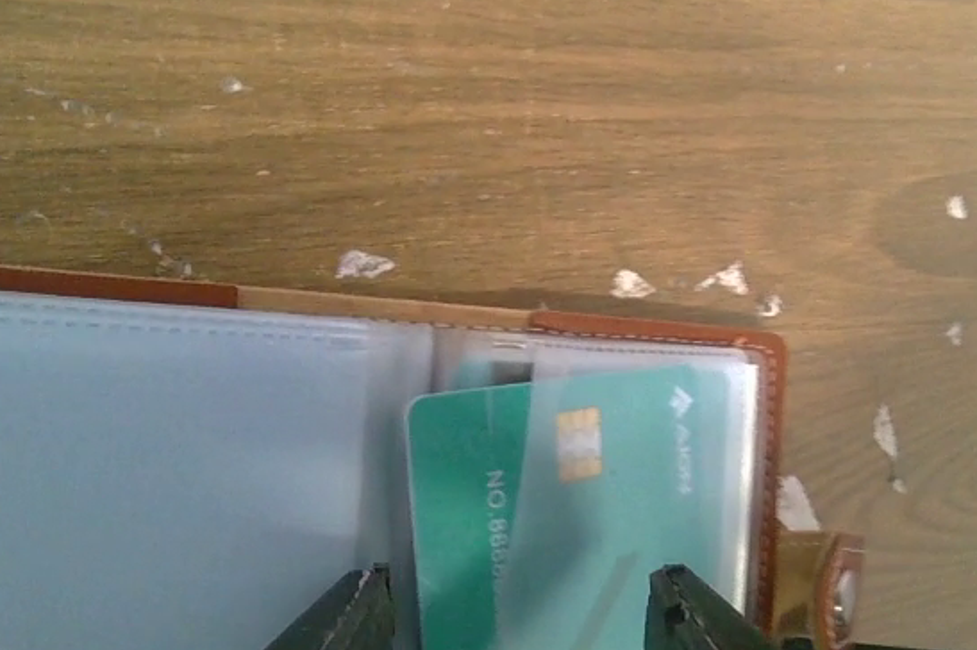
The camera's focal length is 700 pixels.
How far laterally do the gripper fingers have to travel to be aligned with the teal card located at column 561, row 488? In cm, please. Right: 0.7 centimetres
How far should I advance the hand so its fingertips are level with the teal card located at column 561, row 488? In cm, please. 1.7 centimetres
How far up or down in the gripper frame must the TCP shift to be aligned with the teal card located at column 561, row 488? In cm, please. Up: 0.8 centimetres
